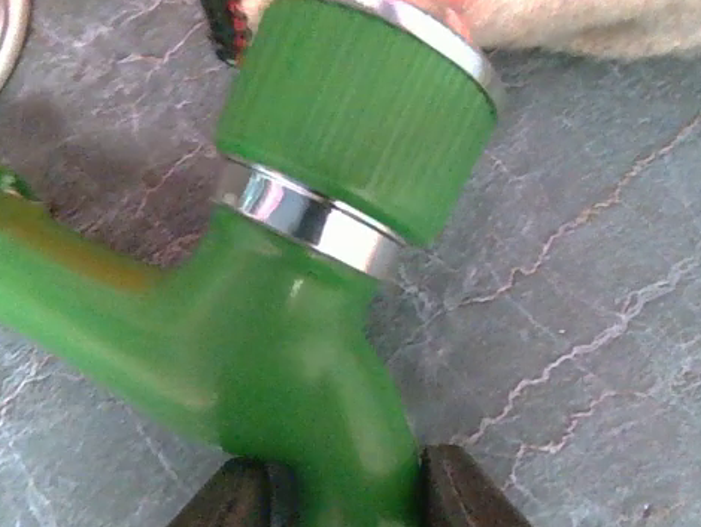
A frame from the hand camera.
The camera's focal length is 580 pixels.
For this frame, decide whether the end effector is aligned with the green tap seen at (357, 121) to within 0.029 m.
No.
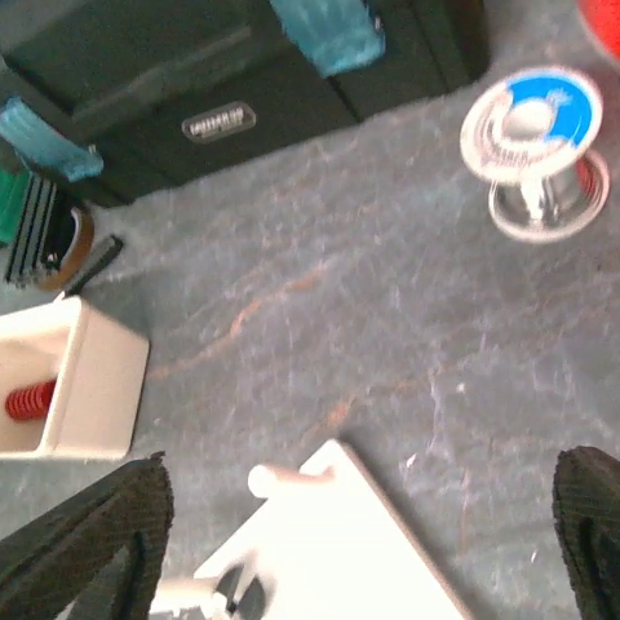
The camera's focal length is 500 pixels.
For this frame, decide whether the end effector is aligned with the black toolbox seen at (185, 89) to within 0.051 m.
No.
